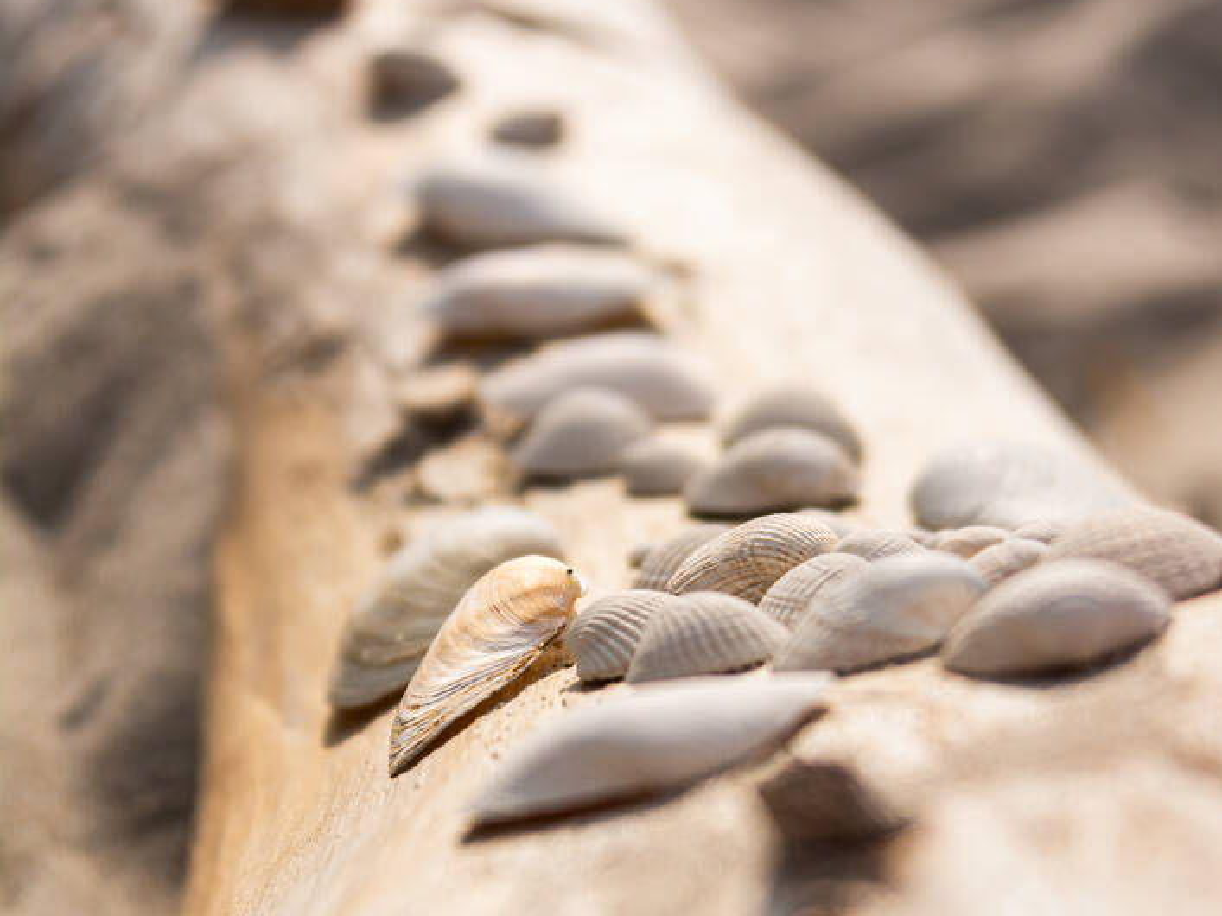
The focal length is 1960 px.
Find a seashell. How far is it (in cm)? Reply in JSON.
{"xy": [647, 744], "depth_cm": 31.9}
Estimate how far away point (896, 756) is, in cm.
31.1
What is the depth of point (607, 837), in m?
0.315
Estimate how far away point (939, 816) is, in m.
0.298
